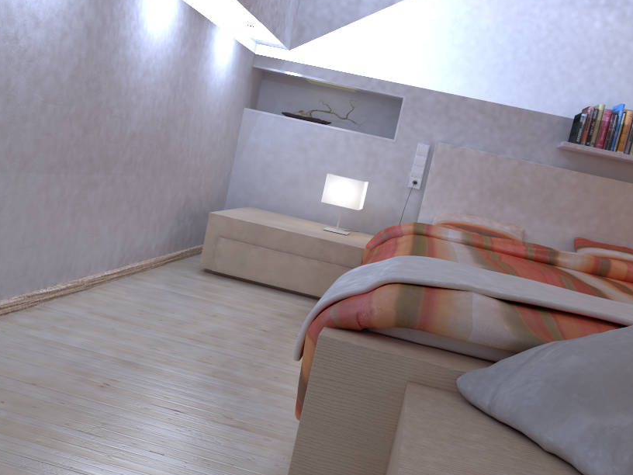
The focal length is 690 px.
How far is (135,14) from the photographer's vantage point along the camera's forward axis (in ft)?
9.16

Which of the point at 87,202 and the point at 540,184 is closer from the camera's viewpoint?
the point at 87,202

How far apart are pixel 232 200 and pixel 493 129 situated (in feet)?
5.82

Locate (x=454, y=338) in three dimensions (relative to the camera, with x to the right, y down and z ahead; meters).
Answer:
(0.32, 0.23, 1.57)

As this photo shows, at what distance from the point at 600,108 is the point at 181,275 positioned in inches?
103

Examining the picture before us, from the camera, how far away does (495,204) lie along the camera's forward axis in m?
4.28

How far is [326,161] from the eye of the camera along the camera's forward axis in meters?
4.53

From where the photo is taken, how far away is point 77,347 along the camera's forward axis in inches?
85.1

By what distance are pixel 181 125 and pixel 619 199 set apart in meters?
2.63

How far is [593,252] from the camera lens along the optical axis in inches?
157

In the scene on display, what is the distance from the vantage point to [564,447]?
1.19 metres

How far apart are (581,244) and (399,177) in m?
1.19

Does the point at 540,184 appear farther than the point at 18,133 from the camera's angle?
Yes

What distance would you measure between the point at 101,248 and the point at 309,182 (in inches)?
73.5

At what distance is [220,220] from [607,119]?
234cm

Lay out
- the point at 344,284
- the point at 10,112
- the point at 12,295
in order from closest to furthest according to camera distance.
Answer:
the point at 344,284
the point at 10,112
the point at 12,295

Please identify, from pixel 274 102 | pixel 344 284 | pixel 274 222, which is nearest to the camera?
pixel 344 284

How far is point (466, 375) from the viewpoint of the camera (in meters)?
1.45

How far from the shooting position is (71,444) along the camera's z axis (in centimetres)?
154

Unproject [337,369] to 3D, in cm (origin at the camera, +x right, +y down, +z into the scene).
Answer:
(5, 29, 152)

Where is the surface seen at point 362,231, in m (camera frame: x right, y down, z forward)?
(0.30, -0.04, 4.53)

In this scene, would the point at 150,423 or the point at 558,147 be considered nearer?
the point at 150,423

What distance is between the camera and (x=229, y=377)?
2182 mm
